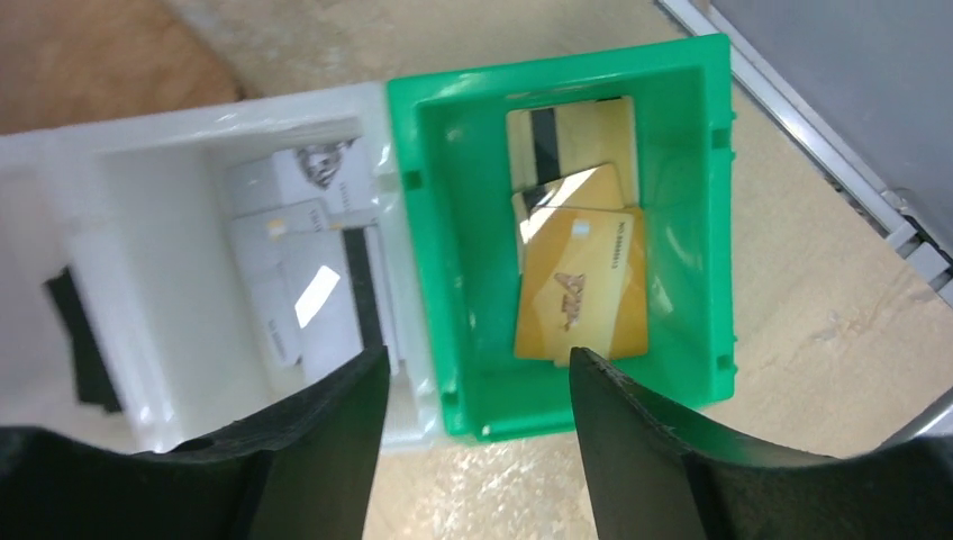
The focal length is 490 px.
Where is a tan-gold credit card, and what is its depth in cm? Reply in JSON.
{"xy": [577, 241], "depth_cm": 25.6}
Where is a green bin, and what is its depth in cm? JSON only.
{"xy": [505, 393], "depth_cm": 26.1}
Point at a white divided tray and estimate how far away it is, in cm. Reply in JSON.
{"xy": [127, 173], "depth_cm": 19.0}
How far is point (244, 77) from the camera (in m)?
0.253
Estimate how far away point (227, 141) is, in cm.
17.9
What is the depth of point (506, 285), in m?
0.266
